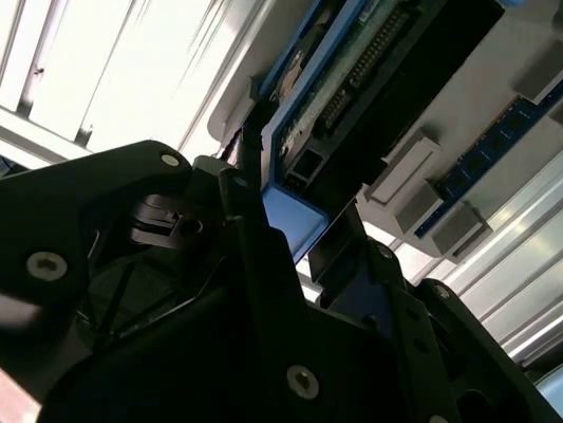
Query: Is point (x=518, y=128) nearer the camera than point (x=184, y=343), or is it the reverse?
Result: point (x=184, y=343)
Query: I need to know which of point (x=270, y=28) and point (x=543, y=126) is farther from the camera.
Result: point (x=543, y=126)
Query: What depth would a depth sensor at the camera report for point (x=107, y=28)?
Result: approximately 23.9 cm
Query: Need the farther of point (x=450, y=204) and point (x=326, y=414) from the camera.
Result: point (x=450, y=204)
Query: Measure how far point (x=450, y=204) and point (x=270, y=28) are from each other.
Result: approximately 15.7 cm
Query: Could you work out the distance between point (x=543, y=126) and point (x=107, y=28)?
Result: approximately 28.1 cm
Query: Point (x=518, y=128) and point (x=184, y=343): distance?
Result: approximately 24.8 cm
